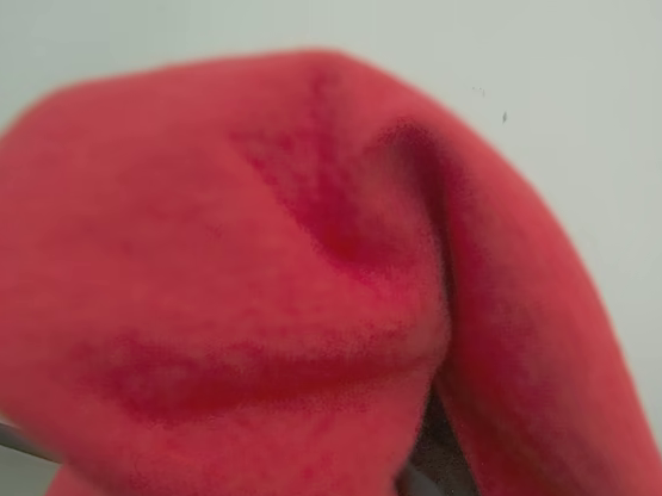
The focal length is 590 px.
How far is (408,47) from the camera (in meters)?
0.568

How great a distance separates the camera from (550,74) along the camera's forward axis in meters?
0.546

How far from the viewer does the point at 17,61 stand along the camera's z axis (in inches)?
25.74

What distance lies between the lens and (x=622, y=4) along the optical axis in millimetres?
518

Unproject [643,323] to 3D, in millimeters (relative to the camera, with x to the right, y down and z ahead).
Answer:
(332, 79, 587)

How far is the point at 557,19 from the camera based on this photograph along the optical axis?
533mm

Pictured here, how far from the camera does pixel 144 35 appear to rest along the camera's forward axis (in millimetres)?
618

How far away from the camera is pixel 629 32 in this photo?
0.523 meters

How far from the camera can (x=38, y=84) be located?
25.84 inches

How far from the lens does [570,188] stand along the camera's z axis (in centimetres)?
56.8
